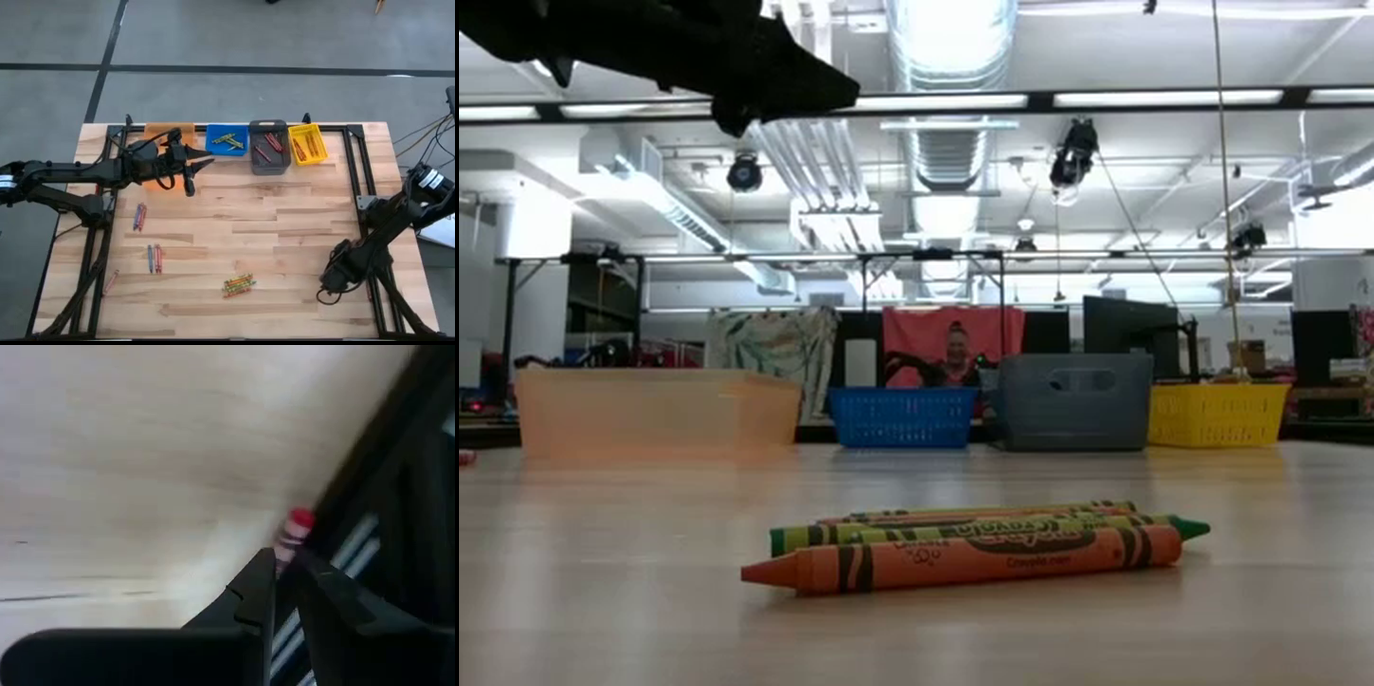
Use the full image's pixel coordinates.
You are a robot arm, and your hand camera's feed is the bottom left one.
What is the two-direction offset between the gripper axis and the red crayon at (x=295, y=527)?
=> 0.1 inches right, 0.4 inches up
Along the approach axis, how far is the red crayon at (x=295, y=527) ahead of the jaws?
=> 0.4 inches
